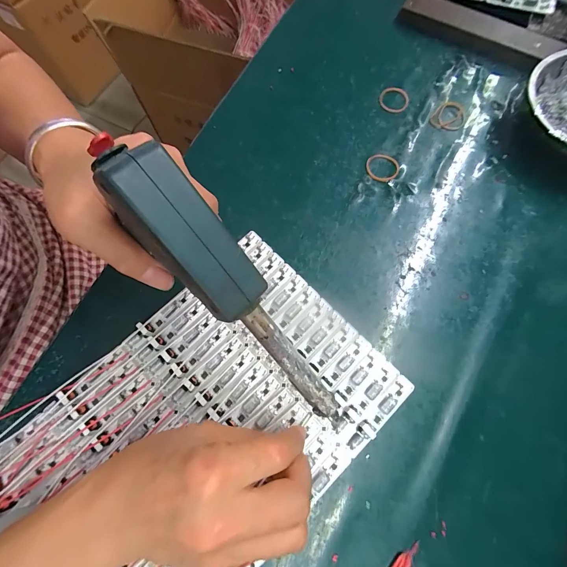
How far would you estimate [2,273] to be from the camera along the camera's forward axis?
23.2cm

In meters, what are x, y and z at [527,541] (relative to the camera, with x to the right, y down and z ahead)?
(0.169, 0.180, 0.214)

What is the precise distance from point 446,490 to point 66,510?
0.807 ft

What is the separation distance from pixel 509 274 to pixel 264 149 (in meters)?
0.257

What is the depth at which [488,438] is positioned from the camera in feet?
0.758

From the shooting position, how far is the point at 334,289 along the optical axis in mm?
270

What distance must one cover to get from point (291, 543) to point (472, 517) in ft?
0.464

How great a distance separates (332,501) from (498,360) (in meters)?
0.170

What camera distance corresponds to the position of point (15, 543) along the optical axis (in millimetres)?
163

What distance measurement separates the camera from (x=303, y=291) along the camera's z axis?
0.891 ft

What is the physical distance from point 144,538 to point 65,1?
1579 millimetres

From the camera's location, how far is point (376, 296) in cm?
26.9

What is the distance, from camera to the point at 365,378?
248 millimetres

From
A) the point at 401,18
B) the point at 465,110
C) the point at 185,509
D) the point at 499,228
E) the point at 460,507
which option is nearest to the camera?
the point at 185,509

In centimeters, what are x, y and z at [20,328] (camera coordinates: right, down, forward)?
(-26.3, 4.5, 30.6)

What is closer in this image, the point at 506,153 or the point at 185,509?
the point at 185,509

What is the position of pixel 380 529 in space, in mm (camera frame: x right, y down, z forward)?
(69, 175, 218)

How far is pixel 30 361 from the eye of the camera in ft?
1.000

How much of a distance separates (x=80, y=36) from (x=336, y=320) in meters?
1.523

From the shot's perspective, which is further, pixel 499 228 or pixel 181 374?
pixel 499 228

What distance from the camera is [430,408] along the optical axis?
239mm

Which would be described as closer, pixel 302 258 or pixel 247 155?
pixel 302 258

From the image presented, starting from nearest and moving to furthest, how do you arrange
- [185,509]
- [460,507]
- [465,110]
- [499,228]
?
[185,509] → [460,507] → [499,228] → [465,110]
